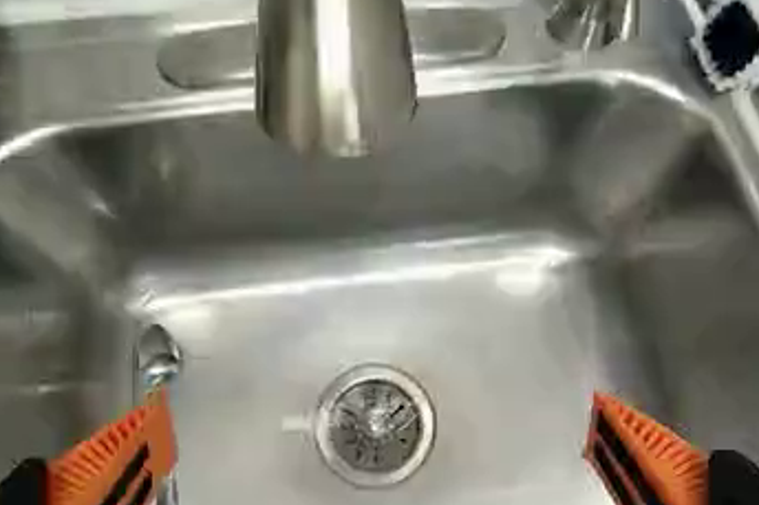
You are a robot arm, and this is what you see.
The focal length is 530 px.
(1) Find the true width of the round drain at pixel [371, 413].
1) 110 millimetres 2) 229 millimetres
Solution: 1
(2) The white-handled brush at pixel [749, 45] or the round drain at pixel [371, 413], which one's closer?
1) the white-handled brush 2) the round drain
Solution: 1
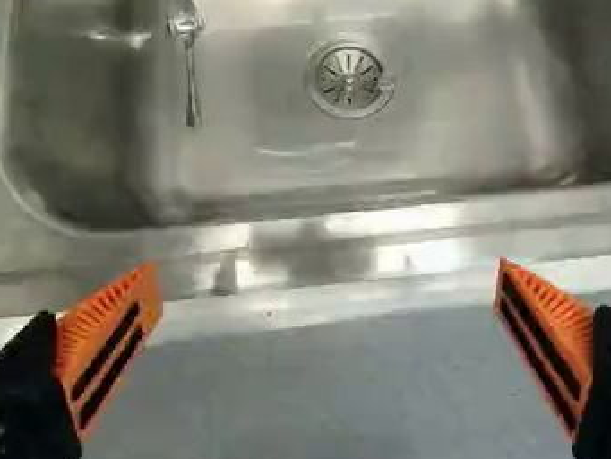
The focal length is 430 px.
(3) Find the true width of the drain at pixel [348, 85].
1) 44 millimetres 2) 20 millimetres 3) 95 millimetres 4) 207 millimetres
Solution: 3
